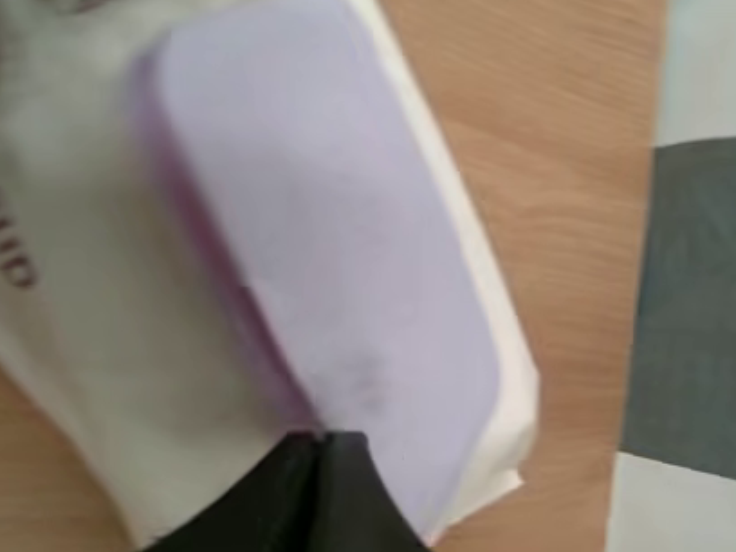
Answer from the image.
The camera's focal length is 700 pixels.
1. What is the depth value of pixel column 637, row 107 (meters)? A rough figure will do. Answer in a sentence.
Pixel column 637, row 107 appears at a camera distance of 0.34 m.
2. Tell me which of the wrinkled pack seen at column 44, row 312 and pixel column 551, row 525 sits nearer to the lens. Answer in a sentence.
In this photo, of the wrinkled pack seen at column 44, row 312 and pixel column 551, row 525, the one closer to the camera is the wrinkled pack seen at column 44, row 312.
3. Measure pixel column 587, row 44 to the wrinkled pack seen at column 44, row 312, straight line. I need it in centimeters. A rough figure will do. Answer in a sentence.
The distance separating pixel column 587, row 44 and the wrinkled pack seen at column 44, row 312 is roughly 27 cm.
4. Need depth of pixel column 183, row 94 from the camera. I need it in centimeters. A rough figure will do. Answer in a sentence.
From where the picture was taken, pixel column 183, row 94 is about 11 cm away.
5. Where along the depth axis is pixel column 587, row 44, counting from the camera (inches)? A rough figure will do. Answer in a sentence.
The distance between the lens and pixel column 587, row 44 is 12 in.
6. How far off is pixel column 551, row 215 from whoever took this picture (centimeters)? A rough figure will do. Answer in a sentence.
Pixel column 551, row 215 has a depth from the camera of 31 cm.
